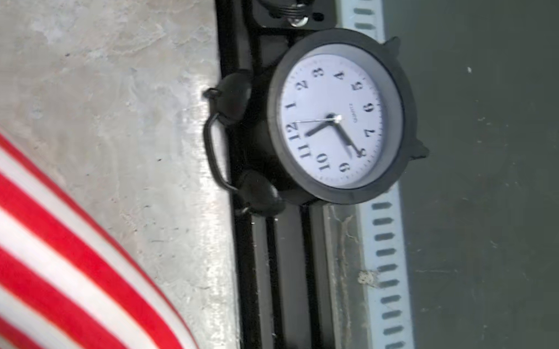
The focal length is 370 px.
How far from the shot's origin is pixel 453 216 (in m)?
0.350

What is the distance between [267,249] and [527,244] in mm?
247

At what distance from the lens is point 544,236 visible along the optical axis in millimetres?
400

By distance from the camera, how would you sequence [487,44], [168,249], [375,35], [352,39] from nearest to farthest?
[168,249] < [352,39] < [375,35] < [487,44]

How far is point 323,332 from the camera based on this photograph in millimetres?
282

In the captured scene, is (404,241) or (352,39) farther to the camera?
(404,241)

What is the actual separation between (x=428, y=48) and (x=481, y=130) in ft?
0.267

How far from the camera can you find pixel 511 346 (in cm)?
37.2

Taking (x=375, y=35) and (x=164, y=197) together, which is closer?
(x=164, y=197)

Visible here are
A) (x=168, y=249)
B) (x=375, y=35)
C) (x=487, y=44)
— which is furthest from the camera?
(x=487, y=44)

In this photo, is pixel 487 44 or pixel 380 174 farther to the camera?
pixel 487 44

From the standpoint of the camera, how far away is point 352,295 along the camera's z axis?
295mm

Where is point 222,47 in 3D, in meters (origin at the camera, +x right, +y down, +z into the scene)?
(-0.042, -0.083, 0.260)

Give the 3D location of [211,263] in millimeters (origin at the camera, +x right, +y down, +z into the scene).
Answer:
(-47, 56, 245)

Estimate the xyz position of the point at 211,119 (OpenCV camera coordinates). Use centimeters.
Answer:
(-4.7, -3.5, 24.9)

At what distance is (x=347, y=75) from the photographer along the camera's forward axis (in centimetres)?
25.5

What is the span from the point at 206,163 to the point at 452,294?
0.227 m

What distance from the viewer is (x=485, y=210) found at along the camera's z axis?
36.8 cm

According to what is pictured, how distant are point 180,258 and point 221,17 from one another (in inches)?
6.26

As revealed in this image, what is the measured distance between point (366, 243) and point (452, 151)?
0.111 metres

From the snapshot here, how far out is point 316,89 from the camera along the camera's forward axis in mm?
244

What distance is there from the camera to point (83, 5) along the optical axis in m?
0.213

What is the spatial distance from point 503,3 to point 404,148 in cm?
21.7
